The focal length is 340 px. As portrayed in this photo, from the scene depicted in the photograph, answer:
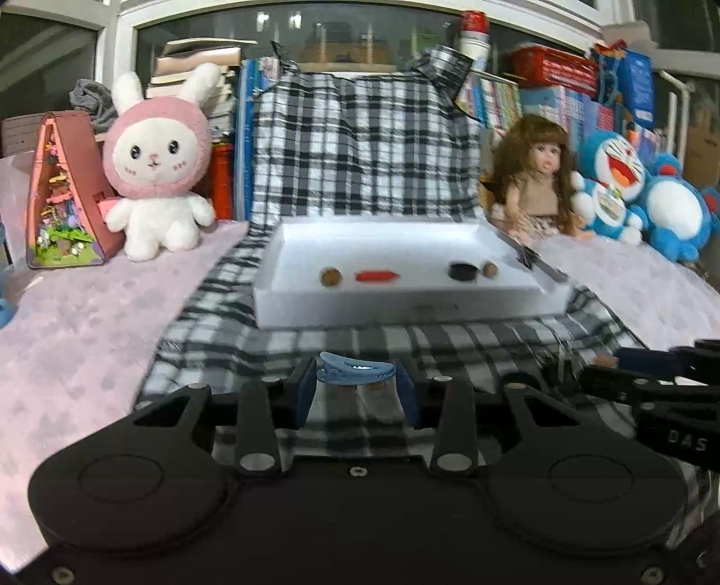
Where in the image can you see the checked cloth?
[216, 324]

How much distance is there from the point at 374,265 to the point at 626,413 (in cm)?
29.9

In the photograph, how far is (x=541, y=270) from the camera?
1.118ft

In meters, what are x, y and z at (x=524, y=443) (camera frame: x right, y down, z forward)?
(0.036, 0.035, 0.060)

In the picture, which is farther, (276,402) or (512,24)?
(512,24)

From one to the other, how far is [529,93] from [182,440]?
85.7 cm

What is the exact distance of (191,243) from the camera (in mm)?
440

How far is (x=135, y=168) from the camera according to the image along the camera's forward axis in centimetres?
35.6

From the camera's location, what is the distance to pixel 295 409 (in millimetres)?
94

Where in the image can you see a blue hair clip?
[355,372]

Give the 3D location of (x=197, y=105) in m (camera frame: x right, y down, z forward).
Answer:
(-0.236, -0.264, 0.404)

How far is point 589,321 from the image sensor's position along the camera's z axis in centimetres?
28.0

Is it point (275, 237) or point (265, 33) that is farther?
point (265, 33)

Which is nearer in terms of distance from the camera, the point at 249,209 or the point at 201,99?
the point at 201,99

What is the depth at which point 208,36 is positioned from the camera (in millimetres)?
643

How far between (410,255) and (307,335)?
20.1 cm

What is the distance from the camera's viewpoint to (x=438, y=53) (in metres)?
0.489

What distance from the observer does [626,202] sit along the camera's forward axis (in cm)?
53.1

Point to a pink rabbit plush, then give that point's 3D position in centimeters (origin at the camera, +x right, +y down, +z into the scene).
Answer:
[155,162], at (-26.8, -16.1, 36.6)

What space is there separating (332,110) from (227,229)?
0.856 ft
